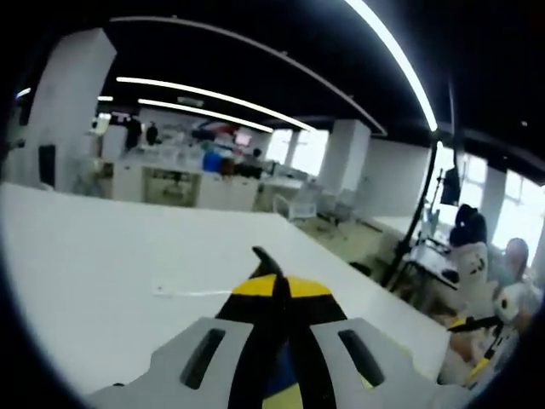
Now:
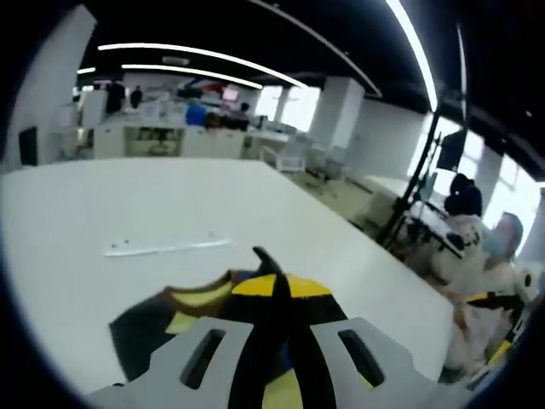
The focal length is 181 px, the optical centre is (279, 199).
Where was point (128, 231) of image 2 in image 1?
[171, 277]
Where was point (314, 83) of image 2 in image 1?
[322, 127]
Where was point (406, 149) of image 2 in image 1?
[413, 185]
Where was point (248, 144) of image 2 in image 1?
[261, 189]
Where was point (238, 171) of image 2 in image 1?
[257, 225]
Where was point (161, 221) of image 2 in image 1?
[199, 271]
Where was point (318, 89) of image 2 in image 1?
[326, 133]
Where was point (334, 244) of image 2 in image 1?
[341, 289]
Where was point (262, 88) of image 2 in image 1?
[273, 131]
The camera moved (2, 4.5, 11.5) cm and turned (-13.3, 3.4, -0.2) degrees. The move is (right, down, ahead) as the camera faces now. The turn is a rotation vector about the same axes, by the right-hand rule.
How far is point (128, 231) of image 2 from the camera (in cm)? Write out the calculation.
Match in image 1: (171, 277)
Lens distortion: too large to triangulate
Depth ≈ 28.7 cm
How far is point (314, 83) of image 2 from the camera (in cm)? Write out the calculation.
Match in image 1: (322, 127)
Lens distortion: too large to triangulate
Depth ≈ 447.2 cm
